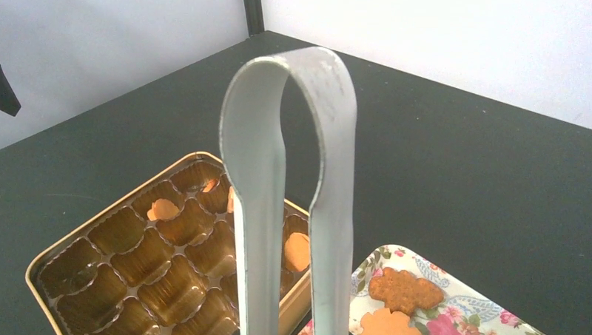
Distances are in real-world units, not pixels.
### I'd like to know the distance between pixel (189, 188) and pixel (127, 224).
6.7cm.

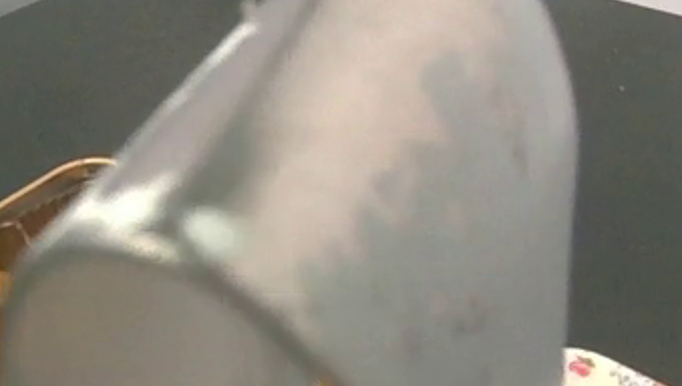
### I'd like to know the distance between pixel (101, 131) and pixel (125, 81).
6.3cm.

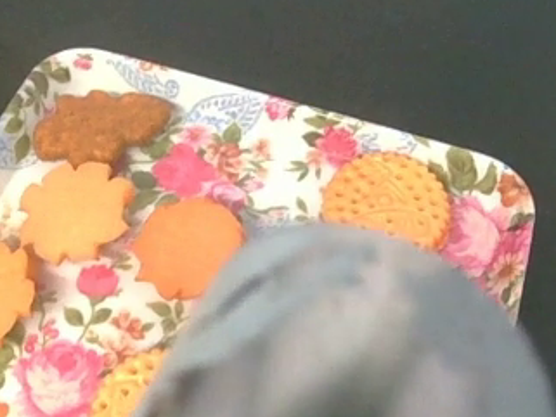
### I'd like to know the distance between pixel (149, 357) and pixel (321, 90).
14.1cm.

